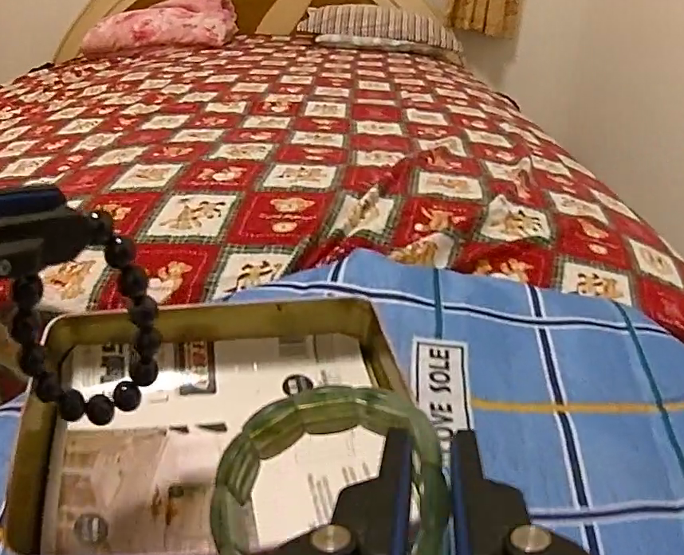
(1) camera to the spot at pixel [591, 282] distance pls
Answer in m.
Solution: About 0.421 meters from the camera.
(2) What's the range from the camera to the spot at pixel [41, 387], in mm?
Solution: Depth: 147 millimeters.
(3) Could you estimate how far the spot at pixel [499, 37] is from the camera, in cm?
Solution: Looks like 201.8 centimeters.
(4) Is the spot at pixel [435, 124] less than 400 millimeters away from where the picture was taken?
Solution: no
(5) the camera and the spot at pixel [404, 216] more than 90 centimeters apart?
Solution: no
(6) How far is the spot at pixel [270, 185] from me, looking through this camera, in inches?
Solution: Somewhere near 20.7 inches.
